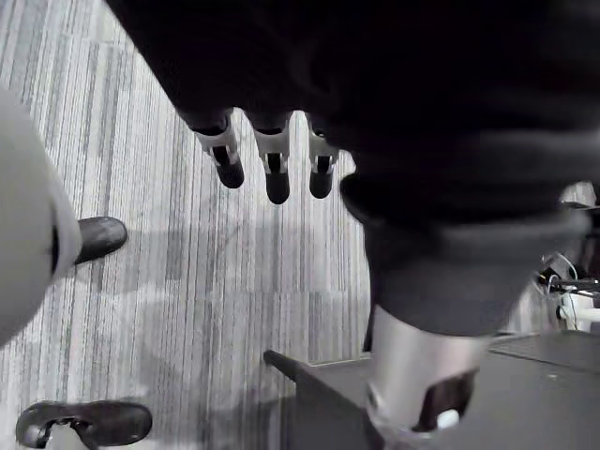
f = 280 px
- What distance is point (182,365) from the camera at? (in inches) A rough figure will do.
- Maybe 22 in.
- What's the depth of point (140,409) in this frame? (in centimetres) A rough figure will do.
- About 51 cm.
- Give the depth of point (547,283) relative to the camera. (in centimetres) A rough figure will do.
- Depth: 120 cm.
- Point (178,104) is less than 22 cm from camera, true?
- yes
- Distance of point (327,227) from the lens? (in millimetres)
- Maybe 718 mm.
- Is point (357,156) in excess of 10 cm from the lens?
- no
